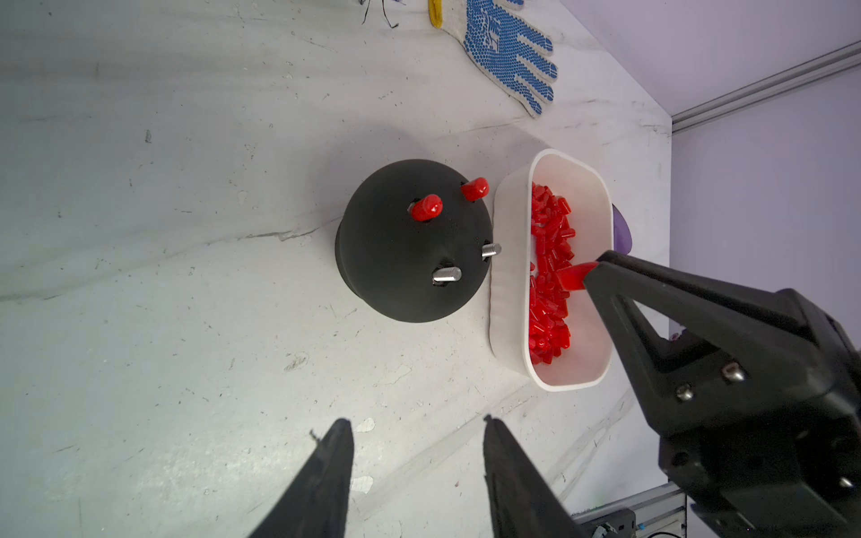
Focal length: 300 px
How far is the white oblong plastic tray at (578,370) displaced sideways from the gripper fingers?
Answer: Just about 190 millimetres right.
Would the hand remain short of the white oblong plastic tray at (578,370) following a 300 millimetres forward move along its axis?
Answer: Nope
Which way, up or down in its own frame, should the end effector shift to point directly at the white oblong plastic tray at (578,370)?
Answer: It's down.
